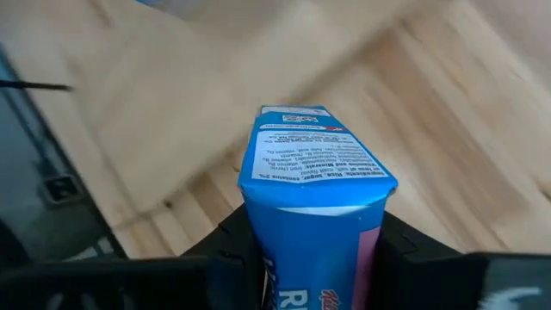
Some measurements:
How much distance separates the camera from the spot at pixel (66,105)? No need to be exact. 0.45 m.
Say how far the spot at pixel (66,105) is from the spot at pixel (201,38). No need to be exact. 0.32 m.
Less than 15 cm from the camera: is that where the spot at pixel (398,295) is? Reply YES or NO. YES.
